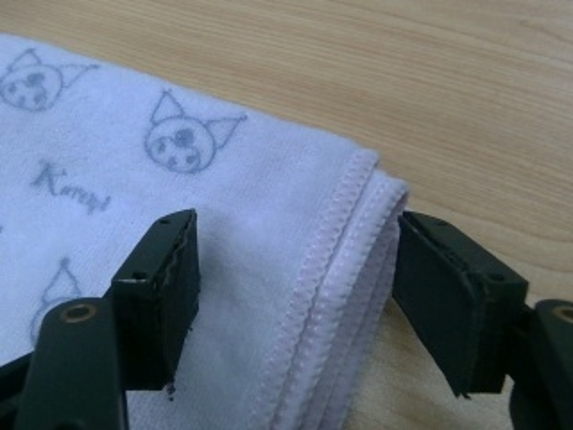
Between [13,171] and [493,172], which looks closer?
[13,171]

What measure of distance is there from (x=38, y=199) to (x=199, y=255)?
0.180ft

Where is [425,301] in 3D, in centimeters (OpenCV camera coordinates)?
(2.9, 1.8, 8.2)

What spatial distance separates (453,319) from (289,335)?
1.34 inches

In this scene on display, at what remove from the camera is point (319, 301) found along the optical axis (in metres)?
0.09

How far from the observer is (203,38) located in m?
0.18

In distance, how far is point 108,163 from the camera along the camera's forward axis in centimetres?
11.1

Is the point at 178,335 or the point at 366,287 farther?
the point at 366,287

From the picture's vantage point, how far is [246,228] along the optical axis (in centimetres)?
9.9

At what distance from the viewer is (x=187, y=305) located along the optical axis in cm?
7.6

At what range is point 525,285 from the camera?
6.6 cm

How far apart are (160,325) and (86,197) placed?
0.06 metres

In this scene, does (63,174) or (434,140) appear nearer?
(63,174)

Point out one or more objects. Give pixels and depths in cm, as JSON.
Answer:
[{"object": "towel", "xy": [154, 180], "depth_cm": 10.9}]

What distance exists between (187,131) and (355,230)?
0.184 feet

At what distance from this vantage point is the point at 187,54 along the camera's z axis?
0.566 ft

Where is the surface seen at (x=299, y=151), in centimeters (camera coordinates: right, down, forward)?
(0.4, -1.8, 10.8)

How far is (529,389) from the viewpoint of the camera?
0.214 feet
